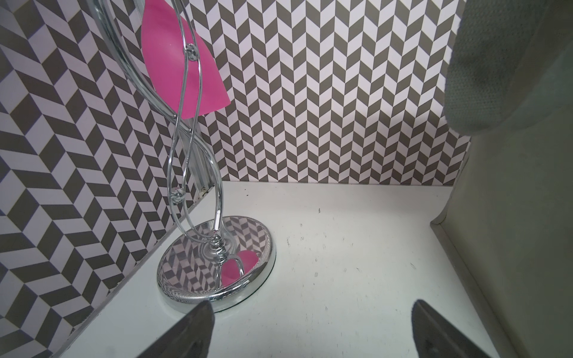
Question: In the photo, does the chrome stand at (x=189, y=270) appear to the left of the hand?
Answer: yes

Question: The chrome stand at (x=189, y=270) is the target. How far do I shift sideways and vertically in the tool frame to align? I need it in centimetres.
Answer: It's 14.6 cm to the left and 13.5 cm down.

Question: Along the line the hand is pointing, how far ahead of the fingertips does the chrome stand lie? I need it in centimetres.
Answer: 13.5 cm or so.

